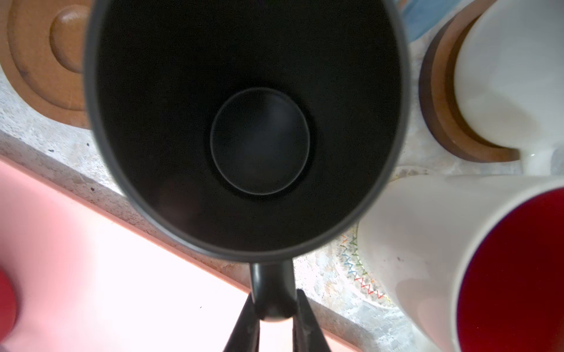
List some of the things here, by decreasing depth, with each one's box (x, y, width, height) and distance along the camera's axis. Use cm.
- stitched fabric coaster: [333, 166, 103, 141]; 15.5 cm
- round wooden coaster: [419, 0, 100, 163]; 14.1 cm
- white cup: [358, 175, 206, 177]; 8.8 cm

